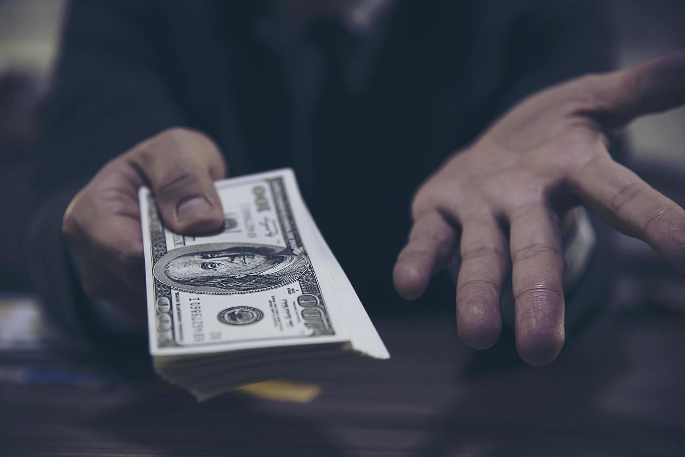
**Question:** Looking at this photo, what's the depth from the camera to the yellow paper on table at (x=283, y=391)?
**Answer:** approx. 337 mm

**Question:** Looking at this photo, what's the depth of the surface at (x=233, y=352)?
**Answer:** approx. 250 mm

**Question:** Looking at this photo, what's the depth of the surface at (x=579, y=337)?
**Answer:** approx. 403 mm

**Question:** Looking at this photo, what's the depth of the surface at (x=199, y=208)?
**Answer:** approx. 325 mm

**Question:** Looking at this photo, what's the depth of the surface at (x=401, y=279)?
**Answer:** approx. 294 mm

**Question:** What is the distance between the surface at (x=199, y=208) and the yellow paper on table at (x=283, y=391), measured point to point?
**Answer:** approx. 107 mm

